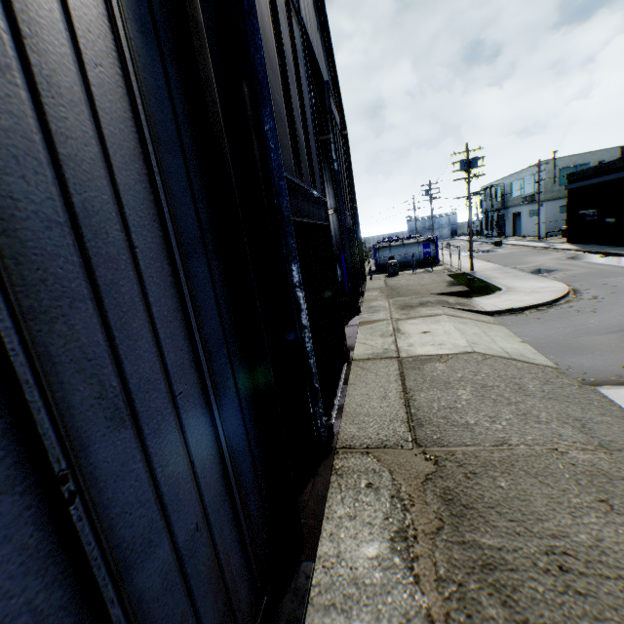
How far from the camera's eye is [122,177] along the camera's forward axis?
2.04m

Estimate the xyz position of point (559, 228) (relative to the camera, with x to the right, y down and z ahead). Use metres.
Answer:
(31.79, -10.72, 40.12)

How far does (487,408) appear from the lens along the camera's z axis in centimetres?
658

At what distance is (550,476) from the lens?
4.69m

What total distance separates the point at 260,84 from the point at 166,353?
443 cm

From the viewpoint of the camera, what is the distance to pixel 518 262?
27766 millimetres

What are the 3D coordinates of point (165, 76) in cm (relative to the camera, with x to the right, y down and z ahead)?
(-122, -196, 260)

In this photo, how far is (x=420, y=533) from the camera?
4133 millimetres

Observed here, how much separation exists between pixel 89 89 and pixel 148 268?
42.9 inches

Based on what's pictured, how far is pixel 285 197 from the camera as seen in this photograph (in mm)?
5012

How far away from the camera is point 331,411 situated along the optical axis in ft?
22.7

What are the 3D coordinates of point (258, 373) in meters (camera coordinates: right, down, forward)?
(-0.59, 0.68, 3.44)

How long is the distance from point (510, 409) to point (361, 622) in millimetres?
4914

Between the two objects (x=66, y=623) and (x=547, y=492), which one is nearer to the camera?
(x=66, y=623)

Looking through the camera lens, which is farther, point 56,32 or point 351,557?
point 351,557

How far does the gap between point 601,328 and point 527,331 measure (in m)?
2.26

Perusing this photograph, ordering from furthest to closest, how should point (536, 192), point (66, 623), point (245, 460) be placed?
point (536, 192), point (245, 460), point (66, 623)

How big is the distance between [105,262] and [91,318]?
35cm

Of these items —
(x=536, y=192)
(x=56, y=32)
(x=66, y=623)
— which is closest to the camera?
(x=66, y=623)

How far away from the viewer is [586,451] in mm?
5031

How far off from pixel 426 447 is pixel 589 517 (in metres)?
2.26

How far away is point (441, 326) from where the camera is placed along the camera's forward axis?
1216cm

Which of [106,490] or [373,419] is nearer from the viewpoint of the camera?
[106,490]
